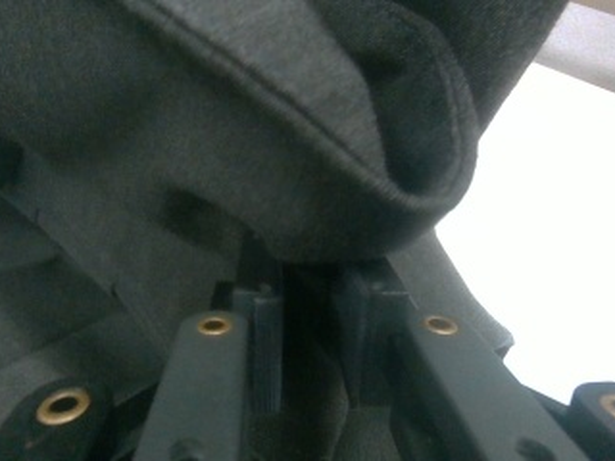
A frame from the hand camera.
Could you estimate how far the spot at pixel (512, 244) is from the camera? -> 27.4 cm
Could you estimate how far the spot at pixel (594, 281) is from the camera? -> 26.5 cm
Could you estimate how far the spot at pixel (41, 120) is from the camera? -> 9.7 cm
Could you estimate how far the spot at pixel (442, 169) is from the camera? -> 7.7 cm
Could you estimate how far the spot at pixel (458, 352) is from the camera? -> 6.4 cm
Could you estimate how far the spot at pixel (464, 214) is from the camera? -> 28.5 cm
